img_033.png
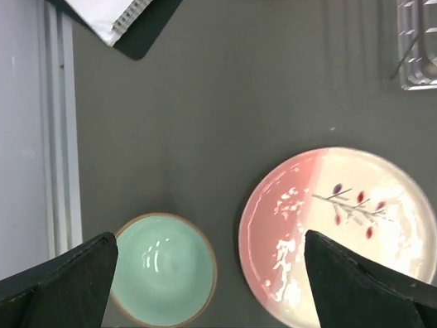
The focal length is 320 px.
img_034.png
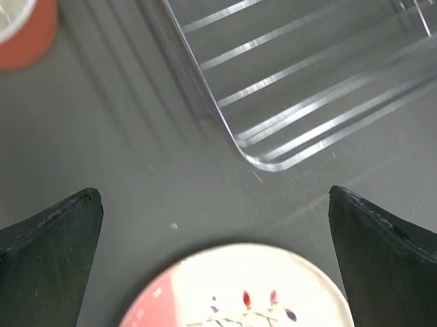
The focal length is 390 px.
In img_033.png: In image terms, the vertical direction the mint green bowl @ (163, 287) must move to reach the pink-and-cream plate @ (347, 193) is up.
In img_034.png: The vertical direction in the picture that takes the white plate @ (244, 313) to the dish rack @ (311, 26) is up.
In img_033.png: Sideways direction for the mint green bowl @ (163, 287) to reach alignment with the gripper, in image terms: right.
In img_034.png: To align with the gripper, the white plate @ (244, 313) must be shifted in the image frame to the left.
